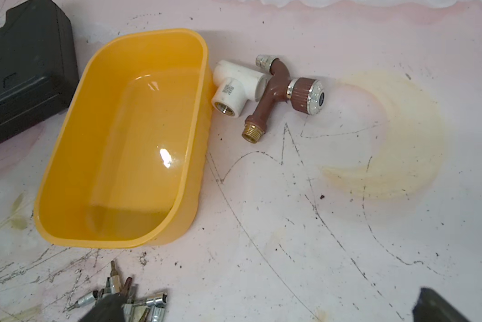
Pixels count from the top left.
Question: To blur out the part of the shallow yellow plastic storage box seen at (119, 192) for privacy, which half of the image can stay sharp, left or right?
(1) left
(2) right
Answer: 2

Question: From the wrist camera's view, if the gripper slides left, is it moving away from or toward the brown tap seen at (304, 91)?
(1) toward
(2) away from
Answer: 2

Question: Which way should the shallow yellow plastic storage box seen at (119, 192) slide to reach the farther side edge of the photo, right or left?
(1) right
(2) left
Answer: 1

